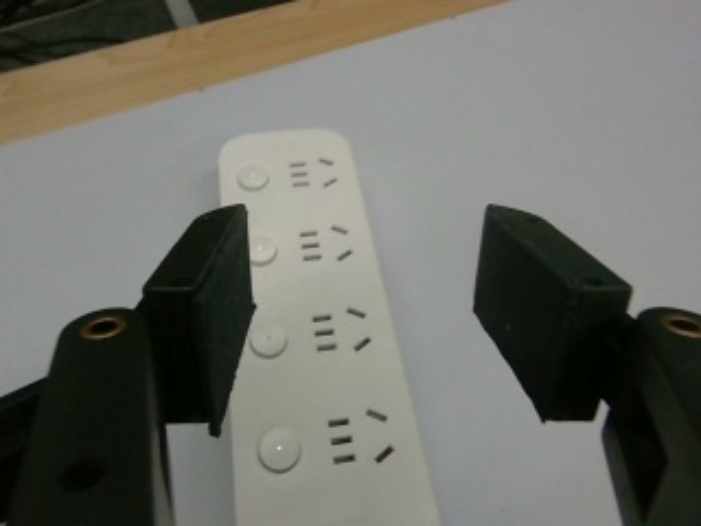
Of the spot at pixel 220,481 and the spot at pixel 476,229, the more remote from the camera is the spot at pixel 476,229.
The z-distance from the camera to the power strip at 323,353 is 186 mm.
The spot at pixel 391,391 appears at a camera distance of 180 mm.
